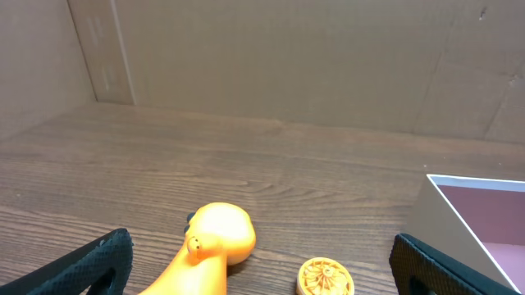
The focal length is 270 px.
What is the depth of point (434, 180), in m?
0.280
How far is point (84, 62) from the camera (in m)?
0.630
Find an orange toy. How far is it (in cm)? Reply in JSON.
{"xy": [219, 241], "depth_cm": 23.2}
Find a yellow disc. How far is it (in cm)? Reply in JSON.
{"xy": [323, 275], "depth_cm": 24.8}
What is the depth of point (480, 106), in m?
0.537
